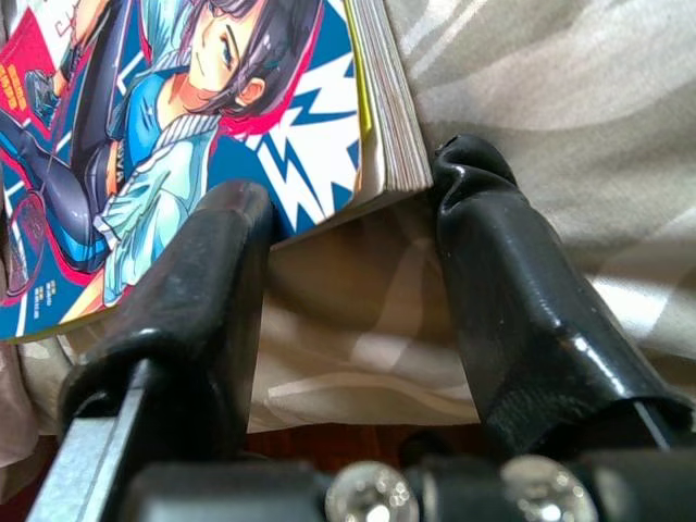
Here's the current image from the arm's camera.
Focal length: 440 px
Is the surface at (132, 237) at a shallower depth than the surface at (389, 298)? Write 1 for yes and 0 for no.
0
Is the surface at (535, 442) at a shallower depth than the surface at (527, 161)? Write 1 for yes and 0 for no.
1
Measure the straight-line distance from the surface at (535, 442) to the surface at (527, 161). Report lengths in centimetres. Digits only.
5.2
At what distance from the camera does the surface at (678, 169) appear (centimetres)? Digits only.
7.2
